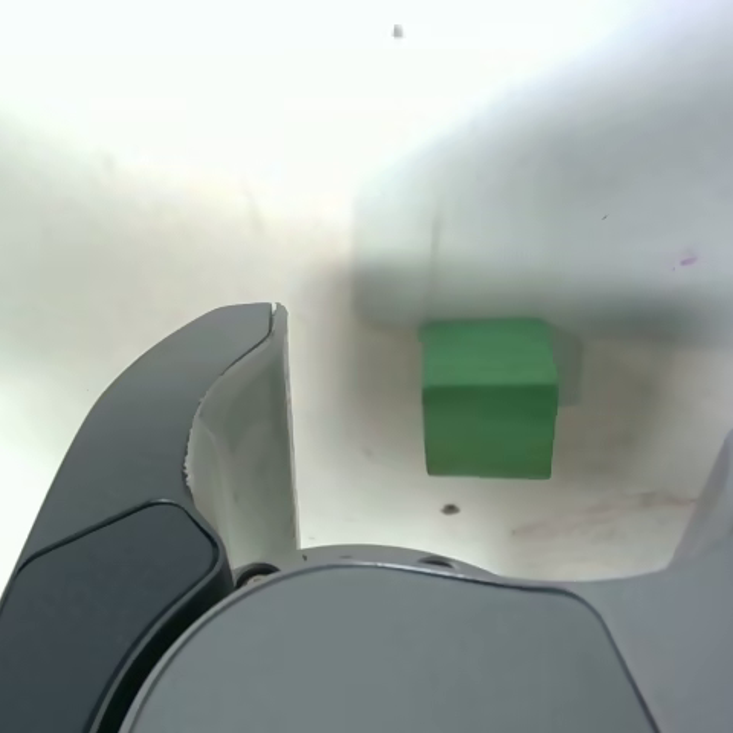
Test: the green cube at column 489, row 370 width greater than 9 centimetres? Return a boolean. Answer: False
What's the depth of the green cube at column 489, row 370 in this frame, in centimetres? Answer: 18.4 centimetres
